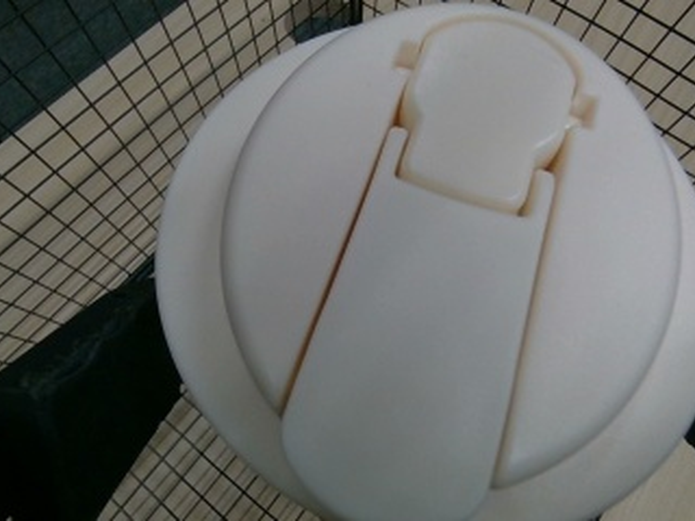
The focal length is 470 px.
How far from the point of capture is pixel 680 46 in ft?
1.033

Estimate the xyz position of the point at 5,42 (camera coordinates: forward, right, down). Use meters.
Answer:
(1.102, -0.782, -0.500)

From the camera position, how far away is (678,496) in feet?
0.714

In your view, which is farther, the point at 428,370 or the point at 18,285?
the point at 18,285

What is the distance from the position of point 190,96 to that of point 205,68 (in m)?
0.024

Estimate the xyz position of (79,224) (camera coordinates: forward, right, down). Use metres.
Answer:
(0.271, -0.151, -0.020)

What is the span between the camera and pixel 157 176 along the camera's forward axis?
0.282 metres

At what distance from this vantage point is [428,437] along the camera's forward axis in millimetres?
48

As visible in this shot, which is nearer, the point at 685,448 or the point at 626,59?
the point at 685,448

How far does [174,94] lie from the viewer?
304 millimetres

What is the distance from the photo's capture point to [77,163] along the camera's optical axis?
0.285 meters

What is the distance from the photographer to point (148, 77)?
309 mm

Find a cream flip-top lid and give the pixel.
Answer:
(441, 261)

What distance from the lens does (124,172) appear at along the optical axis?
28.3 centimetres

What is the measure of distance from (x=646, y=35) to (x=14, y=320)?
1.420 ft

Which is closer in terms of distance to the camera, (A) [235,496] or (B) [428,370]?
(B) [428,370]

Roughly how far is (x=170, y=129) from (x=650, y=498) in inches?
12.95
